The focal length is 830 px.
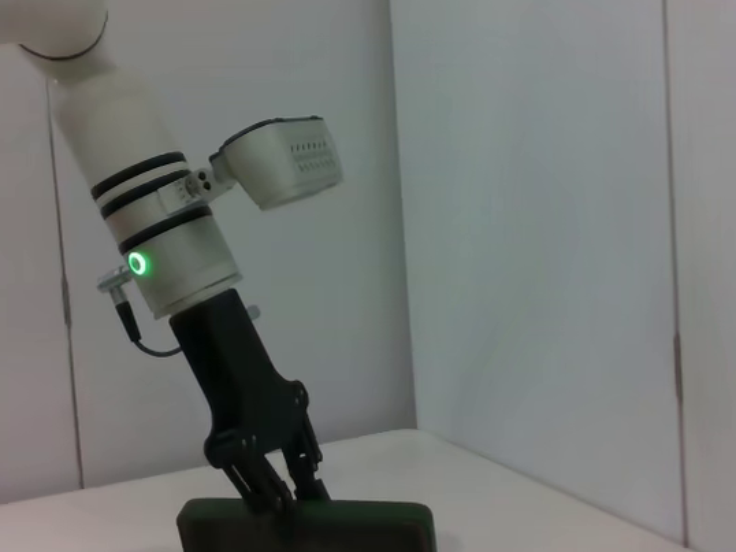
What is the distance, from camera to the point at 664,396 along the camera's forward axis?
56.7 cm

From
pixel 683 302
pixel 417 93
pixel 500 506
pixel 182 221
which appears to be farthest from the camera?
pixel 417 93

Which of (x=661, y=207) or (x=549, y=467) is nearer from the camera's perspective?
(x=661, y=207)

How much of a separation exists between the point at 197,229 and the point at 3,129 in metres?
0.43

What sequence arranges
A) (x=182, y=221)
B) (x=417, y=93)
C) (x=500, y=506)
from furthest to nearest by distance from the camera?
1. (x=417, y=93)
2. (x=500, y=506)
3. (x=182, y=221)

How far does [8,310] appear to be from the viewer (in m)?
0.79

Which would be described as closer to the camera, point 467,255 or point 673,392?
point 673,392

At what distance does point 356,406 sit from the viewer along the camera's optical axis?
0.93 meters

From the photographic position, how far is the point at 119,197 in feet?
1.40

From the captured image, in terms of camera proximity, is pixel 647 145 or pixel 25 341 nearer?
pixel 647 145

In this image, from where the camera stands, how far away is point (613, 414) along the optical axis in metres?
0.62

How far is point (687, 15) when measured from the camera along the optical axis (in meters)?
0.52

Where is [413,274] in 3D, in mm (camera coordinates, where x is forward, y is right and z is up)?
(909, 50, 2)

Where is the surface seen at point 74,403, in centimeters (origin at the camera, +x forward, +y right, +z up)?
(81.4, -28.6, -12.4)

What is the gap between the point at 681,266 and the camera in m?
0.54

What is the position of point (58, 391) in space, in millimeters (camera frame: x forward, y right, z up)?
(809, -300, -111)

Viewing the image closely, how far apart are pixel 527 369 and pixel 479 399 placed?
9.9cm

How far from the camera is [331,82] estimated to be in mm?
887

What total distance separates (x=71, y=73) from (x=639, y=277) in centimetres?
38.7

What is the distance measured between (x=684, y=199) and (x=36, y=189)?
0.57m

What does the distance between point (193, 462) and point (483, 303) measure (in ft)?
1.13

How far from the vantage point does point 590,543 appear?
22.77 inches

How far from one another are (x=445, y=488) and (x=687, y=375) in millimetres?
263
